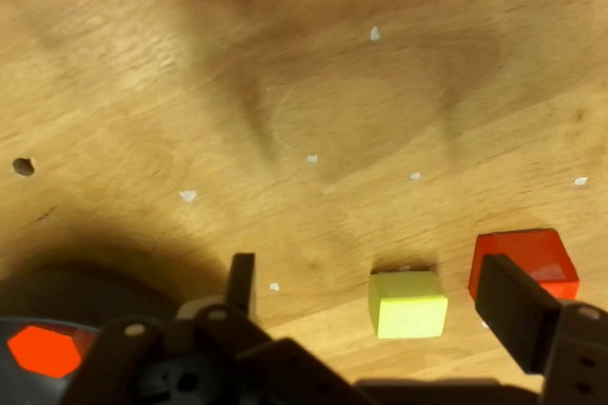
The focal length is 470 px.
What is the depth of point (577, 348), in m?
0.097
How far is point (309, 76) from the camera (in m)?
0.201
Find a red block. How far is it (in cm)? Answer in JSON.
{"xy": [534, 249], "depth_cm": 24.1}
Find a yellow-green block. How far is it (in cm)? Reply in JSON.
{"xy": [408, 301], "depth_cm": 24.0}
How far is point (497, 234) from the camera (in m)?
0.250
